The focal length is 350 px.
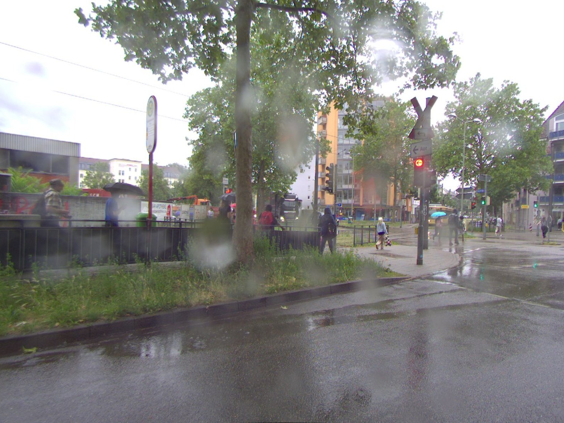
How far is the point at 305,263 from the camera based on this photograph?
7.97 metres

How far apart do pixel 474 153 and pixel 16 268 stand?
3882cm

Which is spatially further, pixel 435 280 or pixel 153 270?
pixel 435 280

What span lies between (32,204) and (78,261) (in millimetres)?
1697

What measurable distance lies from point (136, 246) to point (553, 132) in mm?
55629

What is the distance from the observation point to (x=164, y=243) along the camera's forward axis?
7.64m

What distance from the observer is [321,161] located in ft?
242

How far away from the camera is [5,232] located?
5794 mm

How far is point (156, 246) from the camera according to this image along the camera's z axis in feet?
24.7

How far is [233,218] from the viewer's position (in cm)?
702

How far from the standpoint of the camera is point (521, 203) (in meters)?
49.4

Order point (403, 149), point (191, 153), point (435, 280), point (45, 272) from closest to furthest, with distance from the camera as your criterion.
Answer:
point (45, 272) → point (435, 280) → point (403, 149) → point (191, 153)

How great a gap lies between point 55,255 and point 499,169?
3717 cm

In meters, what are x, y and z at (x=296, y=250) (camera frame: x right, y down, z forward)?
(0.36, 0.91, 8.55)

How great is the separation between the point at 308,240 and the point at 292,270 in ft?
12.1

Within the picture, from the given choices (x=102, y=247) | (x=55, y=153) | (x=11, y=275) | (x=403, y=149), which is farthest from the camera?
(x=55, y=153)

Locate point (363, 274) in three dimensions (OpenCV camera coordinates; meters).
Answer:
(1.86, 1.39, 7.90)

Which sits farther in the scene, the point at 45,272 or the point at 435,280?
the point at 435,280

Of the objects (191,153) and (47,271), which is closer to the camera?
(47,271)

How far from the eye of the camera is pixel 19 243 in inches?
233

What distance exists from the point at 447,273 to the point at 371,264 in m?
11.4

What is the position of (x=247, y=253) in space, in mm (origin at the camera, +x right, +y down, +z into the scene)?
(-695, 817, 7057)

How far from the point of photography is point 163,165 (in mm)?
63026
